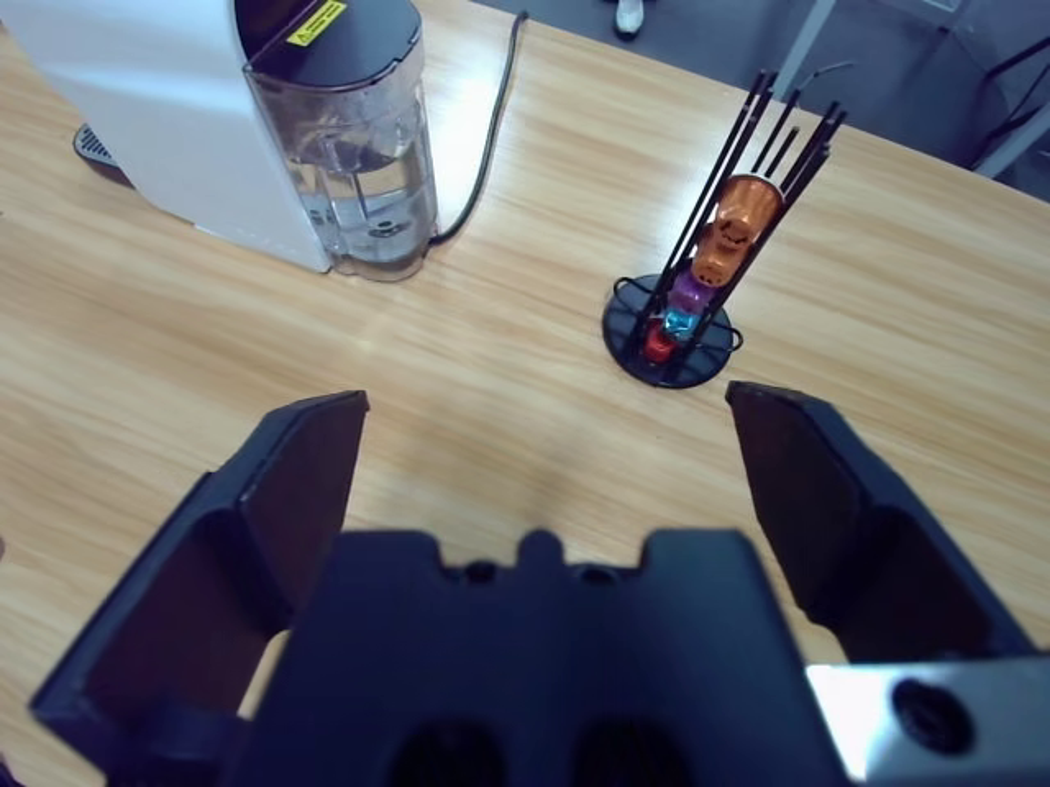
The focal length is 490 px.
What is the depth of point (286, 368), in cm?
37.2
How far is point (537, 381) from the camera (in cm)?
38.9
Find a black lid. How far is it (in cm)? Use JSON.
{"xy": [366, 36], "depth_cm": 27.1}
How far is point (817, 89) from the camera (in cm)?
182.8
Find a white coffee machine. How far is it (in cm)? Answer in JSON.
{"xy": [264, 122], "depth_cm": 28.2}
